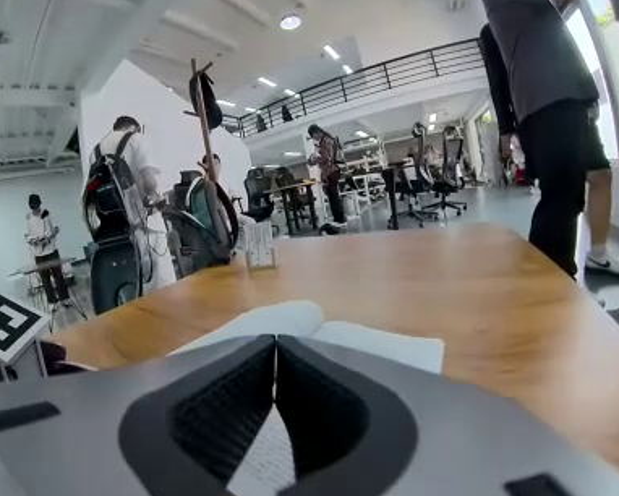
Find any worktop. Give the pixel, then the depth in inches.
(495, 287), 15.5 in
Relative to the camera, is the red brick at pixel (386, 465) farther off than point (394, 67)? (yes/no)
Can't see any red brick
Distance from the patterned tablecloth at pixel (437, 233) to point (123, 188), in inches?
Not visible
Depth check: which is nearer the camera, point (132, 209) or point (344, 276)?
point (344, 276)
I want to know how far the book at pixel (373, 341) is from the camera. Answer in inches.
12.5
